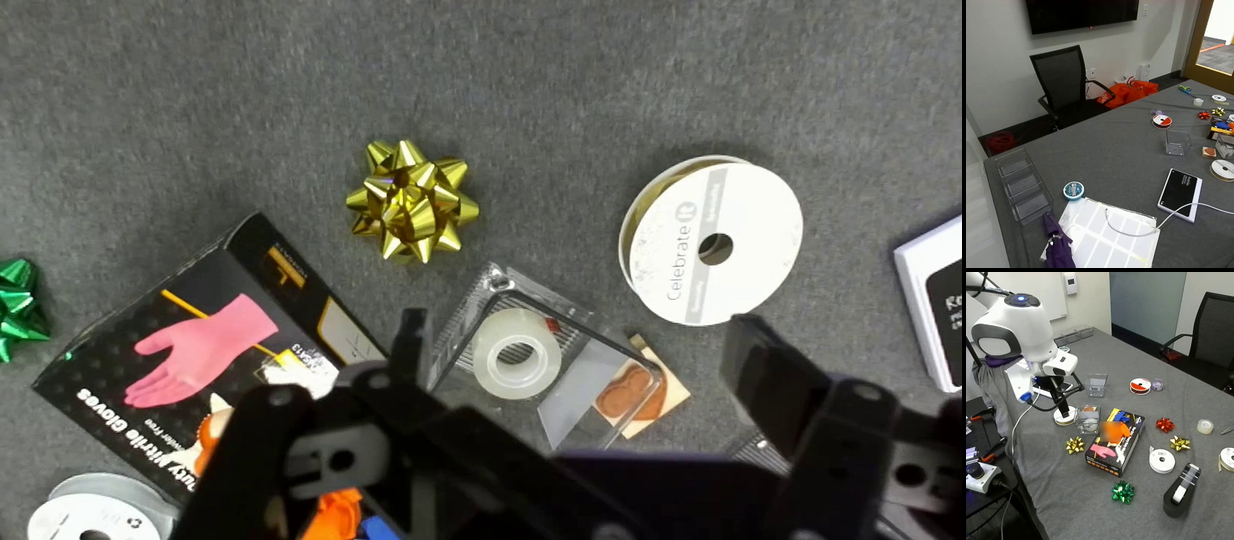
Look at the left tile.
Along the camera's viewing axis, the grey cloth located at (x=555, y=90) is 29 cm out.
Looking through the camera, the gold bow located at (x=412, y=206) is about 28 cm away.
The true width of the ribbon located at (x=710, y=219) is 10 cm.
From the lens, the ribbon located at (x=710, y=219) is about 30 cm away.
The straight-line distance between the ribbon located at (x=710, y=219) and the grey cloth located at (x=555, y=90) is 11 cm.
